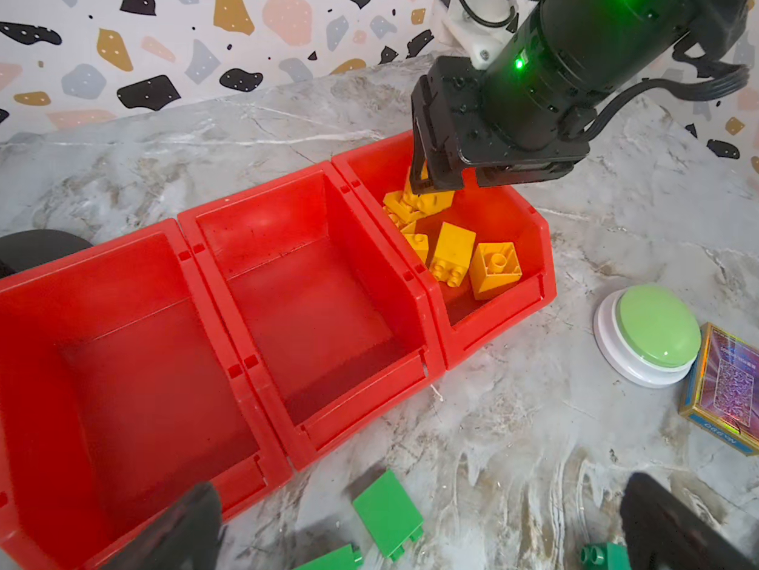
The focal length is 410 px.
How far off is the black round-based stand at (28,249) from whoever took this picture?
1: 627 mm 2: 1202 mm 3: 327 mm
3
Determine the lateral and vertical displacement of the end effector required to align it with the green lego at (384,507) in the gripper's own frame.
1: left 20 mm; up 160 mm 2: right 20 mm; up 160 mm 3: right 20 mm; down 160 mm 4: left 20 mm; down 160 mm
4
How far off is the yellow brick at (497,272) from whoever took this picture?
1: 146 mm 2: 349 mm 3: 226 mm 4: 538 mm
2
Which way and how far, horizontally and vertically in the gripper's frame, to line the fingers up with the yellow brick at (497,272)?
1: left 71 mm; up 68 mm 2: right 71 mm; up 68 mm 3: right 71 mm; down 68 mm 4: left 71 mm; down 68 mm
3
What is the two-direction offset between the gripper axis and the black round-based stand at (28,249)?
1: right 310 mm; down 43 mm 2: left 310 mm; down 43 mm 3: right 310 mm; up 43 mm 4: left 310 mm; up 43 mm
2
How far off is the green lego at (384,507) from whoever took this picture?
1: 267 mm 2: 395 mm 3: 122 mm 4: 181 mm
1
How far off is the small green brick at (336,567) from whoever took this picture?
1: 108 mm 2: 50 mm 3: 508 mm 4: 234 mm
4
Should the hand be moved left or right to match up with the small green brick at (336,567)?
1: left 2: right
1
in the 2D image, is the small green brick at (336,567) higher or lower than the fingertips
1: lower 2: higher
1
